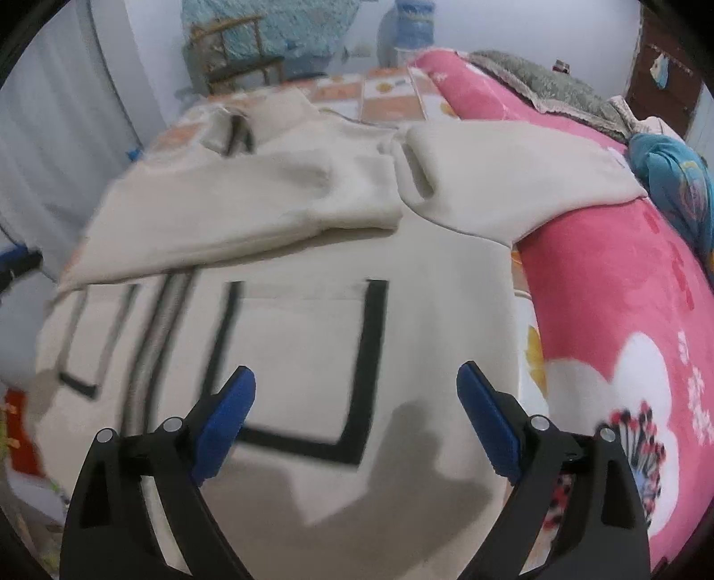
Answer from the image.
Question: the depth at the spot at x=582, y=289? Answer in a sentence.
Answer: The spot at x=582, y=289 is at a depth of 6.2 in.

Question: Tell me the distance from the viewpoint to the spot at x=130, y=255. Answer in a sentence.
Answer: The spot at x=130, y=255 appears at a camera distance of 8.4 in.

Question: Which is farther out, the spot at x=577, y=195 or the spot at x=148, y=174? Answer in a sentence.
Answer: Seen from the camera, of the spot at x=577, y=195 and the spot at x=148, y=174 the further one is the spot at x=148, y=174.

Question: Let me know the depth of the spot at x=303, y=312. Answer in a sentence.
Answer: In camera coordinates, the spot at x=303, y=312 has a depth of 7.4 in.

